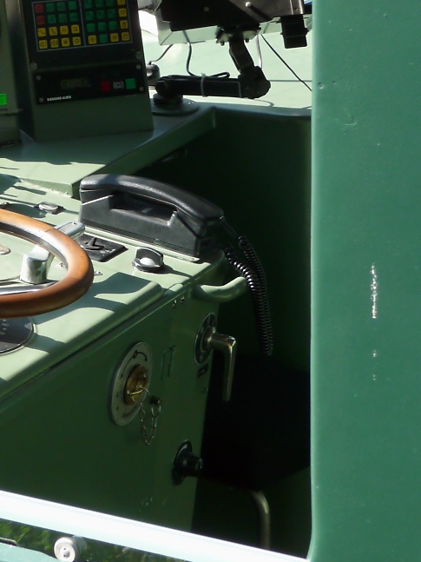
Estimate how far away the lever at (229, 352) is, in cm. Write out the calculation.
Edges: (210, 314), (226, 402)
Actual size: about 13.1 cm
Size in the image = sqrt((226 - 210)^2 + (402 - 314)^2) = 89 px
Focal length: about 3280 px
Distance = focal length * actual size / size in the image = 3280 * 13.1 / 89 = 482.8 cm
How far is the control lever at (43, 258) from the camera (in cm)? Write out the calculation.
Edges: (73, 221), (26, 283)
Actual size: about 11.3 cm
Size in the image = sqrt((73 - 26)^2 + (283 - 221)^2) = 78 px
Distance = focal length * actual size / size in the image = 3280 * 11.3 / 78 = 475.2 cm
